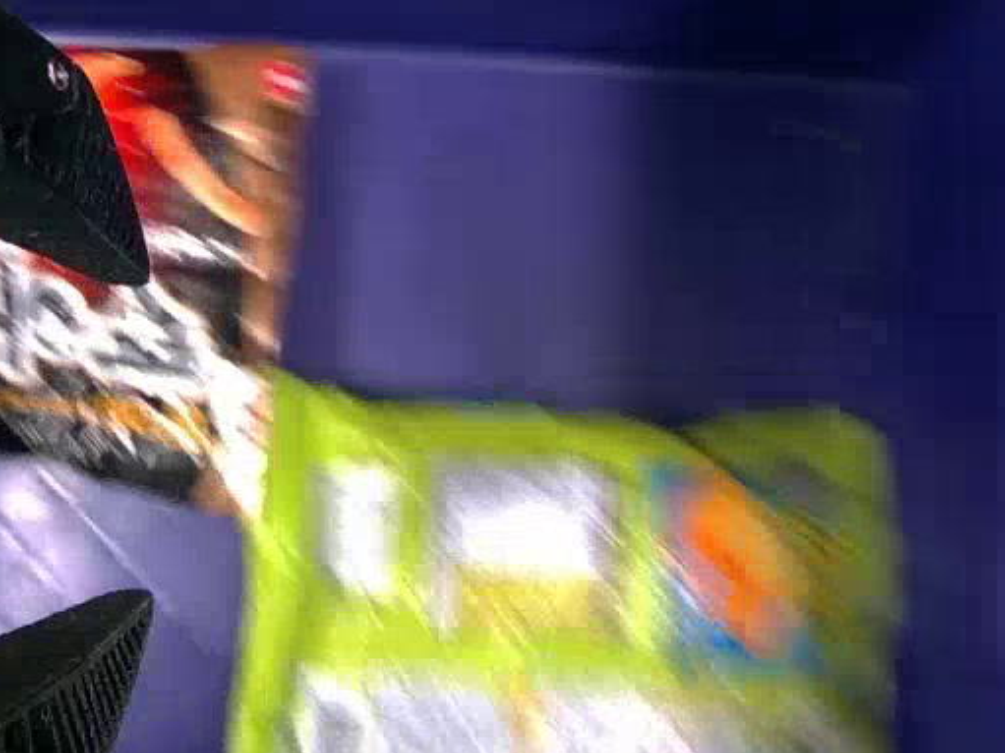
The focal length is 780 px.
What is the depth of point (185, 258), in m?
0.261
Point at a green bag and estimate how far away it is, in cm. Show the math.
Location: (555, 639)
Endpoints: (246, 616), (890, 660)
Size in the image = √((890 - 246)² + (660 - 616)²) = 646 px
Actual size ≈ 23.3 cm
Distance = focal length · actual size / size in the image = 780 · 23.3 / 646 = 28.1 cm
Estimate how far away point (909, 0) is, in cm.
26.9
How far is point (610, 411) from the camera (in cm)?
30.2
